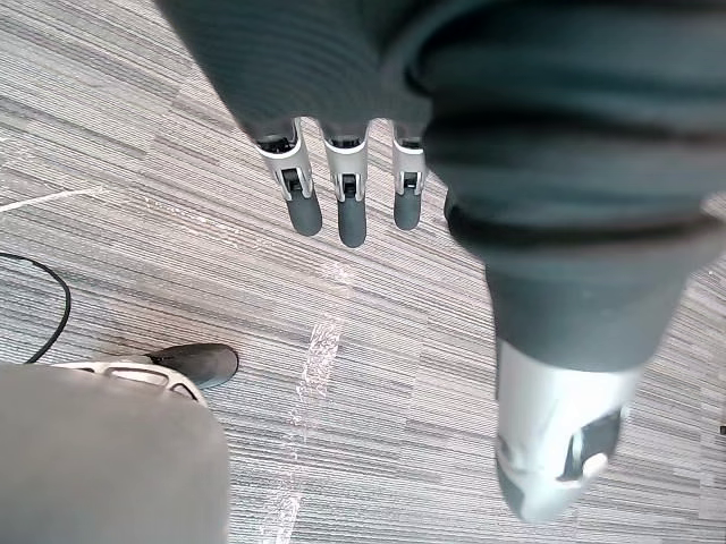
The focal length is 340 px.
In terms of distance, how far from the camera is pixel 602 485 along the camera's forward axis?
79.7 centimetres

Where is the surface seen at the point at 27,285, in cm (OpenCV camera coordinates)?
(-46.0, 0.4, 45.1)

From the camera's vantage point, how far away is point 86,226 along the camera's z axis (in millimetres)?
482

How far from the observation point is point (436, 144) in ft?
0.185

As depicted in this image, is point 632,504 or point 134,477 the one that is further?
point 632,504

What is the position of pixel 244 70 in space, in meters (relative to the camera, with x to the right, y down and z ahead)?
(-0.027, -0.044, 0.071)

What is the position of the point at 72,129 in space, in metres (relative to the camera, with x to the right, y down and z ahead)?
(-0.433, -0.219, 0.488)

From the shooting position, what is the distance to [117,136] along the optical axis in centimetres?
50.8

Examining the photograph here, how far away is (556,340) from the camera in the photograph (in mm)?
61

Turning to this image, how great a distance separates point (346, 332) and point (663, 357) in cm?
93.7

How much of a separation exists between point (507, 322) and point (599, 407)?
22 millimetres

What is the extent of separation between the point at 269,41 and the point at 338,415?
0.590m

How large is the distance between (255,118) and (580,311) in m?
0.085

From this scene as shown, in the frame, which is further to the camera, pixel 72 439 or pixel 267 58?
pixel 72 439

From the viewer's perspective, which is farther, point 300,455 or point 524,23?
point 300,455

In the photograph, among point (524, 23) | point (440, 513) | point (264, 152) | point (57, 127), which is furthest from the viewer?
point (440, 513)

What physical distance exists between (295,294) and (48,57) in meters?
0.496

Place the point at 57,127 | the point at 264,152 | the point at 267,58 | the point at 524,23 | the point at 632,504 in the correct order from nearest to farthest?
the point at 524,23, the point at 267,58, the point at 264,152, the point at 57,127, the point at 632,504

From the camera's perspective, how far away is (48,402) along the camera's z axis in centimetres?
19.1

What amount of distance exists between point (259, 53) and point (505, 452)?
0.327ft

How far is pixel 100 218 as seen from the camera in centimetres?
48.9

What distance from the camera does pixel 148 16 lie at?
544mm

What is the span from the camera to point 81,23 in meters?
0.508
